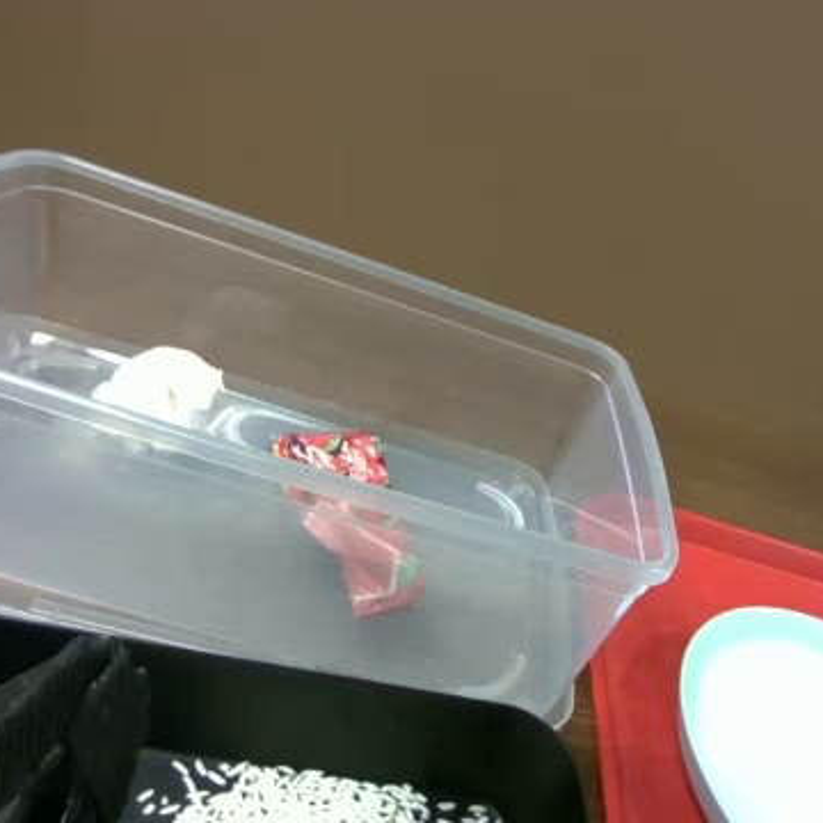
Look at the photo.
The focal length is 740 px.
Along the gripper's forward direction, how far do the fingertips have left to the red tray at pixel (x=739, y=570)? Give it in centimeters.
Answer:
About 28.9 centimeters.
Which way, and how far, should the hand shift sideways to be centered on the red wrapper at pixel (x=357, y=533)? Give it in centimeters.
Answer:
Approximately 4.5 centimeters left.
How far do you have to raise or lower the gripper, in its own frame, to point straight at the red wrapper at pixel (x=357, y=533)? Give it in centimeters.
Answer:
Move 6.7 centimeters down.
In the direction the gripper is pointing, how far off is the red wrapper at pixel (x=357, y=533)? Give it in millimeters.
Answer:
About 126 millimeters along the axis.
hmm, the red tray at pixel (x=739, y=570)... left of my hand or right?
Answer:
Easy: right.
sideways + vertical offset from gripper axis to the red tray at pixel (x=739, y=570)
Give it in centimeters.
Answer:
The gripper should go 14.4 centimeters right and 20.9 centimeters down.
